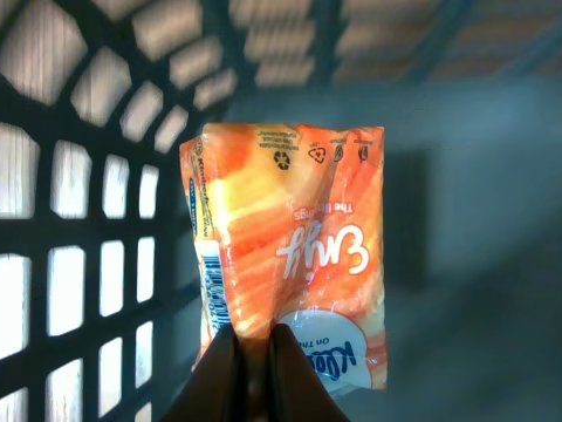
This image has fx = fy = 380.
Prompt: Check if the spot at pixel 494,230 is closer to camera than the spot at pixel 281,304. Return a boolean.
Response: false

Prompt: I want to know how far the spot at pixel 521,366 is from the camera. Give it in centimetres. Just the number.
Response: 16.5

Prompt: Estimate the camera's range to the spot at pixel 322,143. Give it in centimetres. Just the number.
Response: 9.2

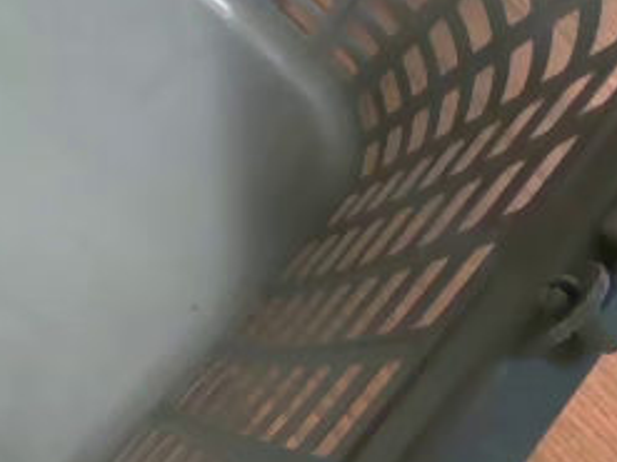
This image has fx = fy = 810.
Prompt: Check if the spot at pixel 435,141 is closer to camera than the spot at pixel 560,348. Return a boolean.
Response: false

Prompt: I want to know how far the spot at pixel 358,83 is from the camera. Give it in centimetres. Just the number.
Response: 40.6

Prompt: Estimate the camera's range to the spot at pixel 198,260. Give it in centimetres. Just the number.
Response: 38.3

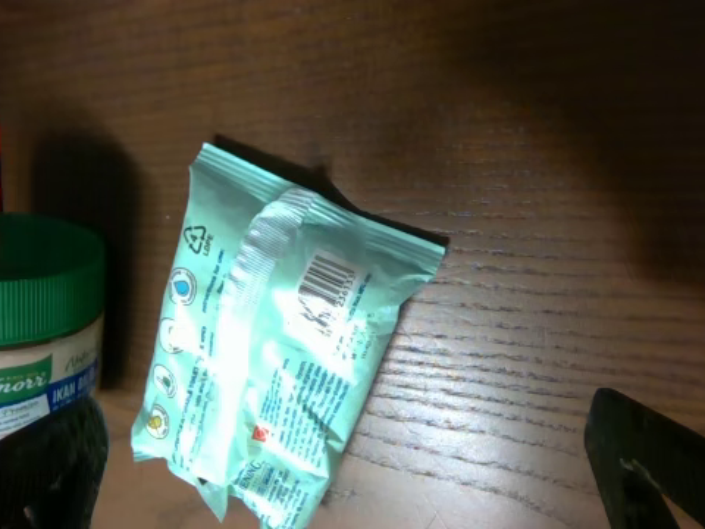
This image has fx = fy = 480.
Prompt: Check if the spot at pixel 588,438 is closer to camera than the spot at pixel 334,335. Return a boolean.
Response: true

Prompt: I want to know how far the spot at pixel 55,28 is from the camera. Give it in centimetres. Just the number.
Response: 17.4

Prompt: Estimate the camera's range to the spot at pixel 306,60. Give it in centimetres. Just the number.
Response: 14.3

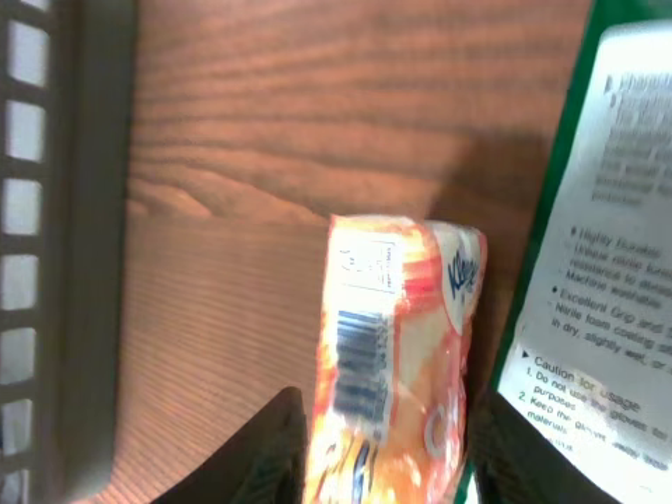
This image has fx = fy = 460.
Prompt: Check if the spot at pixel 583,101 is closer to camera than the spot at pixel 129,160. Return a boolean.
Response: true

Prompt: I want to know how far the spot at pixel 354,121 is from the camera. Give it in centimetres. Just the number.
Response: 16.2

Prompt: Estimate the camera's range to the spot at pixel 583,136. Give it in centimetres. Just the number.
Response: 10.5

